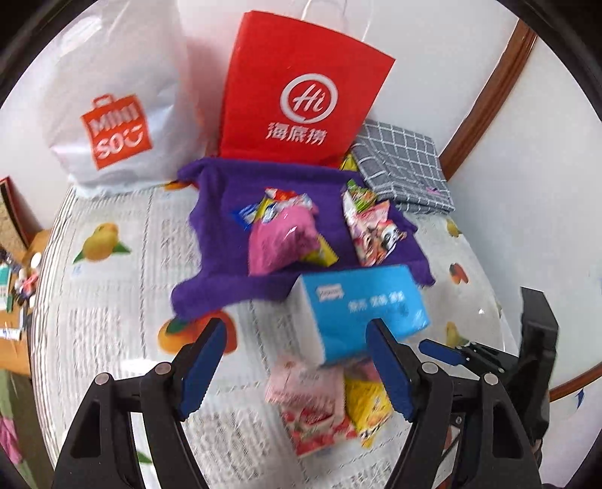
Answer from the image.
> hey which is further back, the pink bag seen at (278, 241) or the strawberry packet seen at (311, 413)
The pink bag.
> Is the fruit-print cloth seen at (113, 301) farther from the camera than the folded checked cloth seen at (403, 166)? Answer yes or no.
No.
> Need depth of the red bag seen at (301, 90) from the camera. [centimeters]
The depth is 25.9 centimeters.
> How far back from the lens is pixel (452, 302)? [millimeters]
The camera is 358 millimeters from pixel (452, 302).
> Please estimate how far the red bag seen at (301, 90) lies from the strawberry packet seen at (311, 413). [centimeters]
Roughly 38.8 centimeters in a straight line.
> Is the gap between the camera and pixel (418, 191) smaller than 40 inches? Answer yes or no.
Yes.
